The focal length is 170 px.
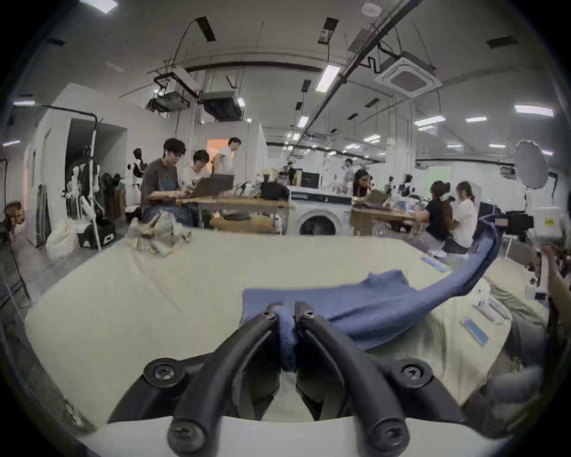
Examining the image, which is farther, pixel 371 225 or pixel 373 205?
pixel 371 225

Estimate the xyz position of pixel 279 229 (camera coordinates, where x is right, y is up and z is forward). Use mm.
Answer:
(-57, -1, 1677)

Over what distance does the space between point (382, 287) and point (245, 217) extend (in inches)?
68.57

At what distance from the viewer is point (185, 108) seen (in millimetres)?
4158

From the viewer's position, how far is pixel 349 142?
7.890m

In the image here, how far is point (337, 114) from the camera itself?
723.8 centimetres

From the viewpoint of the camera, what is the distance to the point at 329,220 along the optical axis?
1.537 m

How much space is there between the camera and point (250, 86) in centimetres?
528.7

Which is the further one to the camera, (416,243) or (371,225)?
(371,225)

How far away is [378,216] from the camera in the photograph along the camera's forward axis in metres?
1.501

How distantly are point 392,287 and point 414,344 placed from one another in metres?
0.254

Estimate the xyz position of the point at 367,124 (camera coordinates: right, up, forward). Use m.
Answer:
(3.981, 5.126, 6.664)

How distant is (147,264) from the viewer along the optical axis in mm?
525

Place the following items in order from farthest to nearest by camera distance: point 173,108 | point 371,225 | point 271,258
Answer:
1. point 173,108
2. point 371,225
3. point 271,258

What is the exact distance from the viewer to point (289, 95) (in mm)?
6145

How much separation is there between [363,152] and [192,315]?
31.465 ft

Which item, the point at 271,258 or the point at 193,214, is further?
the point at 193,214

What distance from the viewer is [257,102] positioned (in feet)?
21.416

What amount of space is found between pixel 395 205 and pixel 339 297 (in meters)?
1.902

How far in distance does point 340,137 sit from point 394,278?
9.163 meters

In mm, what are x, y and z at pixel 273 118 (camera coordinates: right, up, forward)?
(-594, 5339, 7034)

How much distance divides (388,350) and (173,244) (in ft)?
3.043

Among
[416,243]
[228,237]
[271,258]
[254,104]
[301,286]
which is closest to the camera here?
[301,286]
